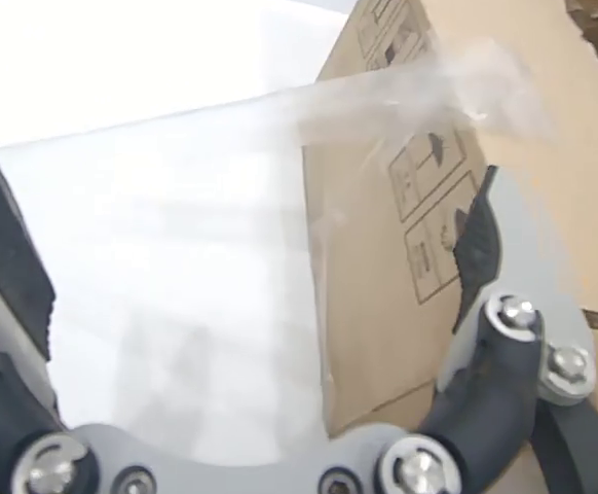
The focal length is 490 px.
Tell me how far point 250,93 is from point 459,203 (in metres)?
0.24

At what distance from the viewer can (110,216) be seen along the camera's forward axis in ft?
0.96

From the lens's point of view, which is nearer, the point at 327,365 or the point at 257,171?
the point at 327,365

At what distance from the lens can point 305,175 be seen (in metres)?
0.36

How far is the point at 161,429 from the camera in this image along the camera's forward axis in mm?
253

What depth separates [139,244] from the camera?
0.958 feet

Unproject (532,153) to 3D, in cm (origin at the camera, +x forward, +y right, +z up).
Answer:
(19.2, 8.8, 3.5)

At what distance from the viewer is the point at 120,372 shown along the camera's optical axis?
0.26 m

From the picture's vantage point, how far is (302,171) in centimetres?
36.3

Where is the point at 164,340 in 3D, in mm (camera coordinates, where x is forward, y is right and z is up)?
(273, -72, -50)

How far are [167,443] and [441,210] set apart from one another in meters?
0.17

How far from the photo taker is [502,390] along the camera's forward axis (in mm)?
80

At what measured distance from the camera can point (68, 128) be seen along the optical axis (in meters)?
0.31

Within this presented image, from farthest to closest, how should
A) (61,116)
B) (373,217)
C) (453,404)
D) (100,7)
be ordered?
1. (100,7)
2. (61,116)
3. (373,217)
4. (453,404)

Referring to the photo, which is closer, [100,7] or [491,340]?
[491,340]

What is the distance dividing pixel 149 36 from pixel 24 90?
0.12m

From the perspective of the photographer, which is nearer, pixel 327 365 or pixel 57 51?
pixel 327 365

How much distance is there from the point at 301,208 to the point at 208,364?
125mm

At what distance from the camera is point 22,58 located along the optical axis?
32.1cm

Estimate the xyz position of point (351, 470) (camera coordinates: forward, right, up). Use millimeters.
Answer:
(68, 6, -27)

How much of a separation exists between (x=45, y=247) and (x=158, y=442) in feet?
0.39

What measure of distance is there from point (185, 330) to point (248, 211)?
92mm

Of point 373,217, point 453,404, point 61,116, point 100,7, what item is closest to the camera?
point 453,404
